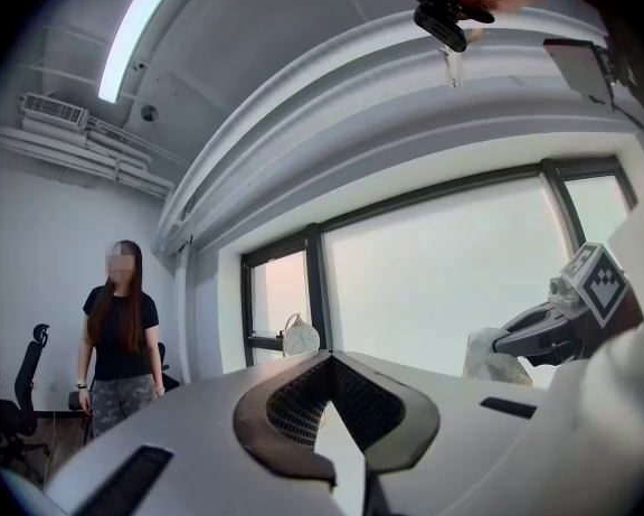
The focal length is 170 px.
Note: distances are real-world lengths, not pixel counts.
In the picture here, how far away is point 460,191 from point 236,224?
5.588 ft

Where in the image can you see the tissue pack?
(481, 360)

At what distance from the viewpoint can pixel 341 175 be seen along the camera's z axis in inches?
35.05

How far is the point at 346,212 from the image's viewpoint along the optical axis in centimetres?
113.7

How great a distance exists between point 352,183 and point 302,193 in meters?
0.340

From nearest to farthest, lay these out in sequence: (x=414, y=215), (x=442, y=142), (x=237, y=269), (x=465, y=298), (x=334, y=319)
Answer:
(x=442, y=142) → (x=465, y=298) → (x=414, y=215) → (x=334, y=319) → (x=237, y=269)

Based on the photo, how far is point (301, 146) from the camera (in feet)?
2.840

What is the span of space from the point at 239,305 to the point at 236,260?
45.1 centimetres

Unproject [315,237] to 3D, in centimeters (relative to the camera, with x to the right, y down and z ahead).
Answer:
(-4.5, -14.5, 120.9)

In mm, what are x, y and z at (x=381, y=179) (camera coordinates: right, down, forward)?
(311, -416, 820)

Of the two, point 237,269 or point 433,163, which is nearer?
point 433,163

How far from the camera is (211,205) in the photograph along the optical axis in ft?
3.719

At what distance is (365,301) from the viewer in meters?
1.040

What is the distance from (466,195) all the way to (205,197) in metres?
1.754

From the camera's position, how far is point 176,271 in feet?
5.547

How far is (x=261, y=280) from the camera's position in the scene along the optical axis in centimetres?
159.7

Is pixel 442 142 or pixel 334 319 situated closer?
pixel 442 142

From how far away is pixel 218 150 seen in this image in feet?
2.393
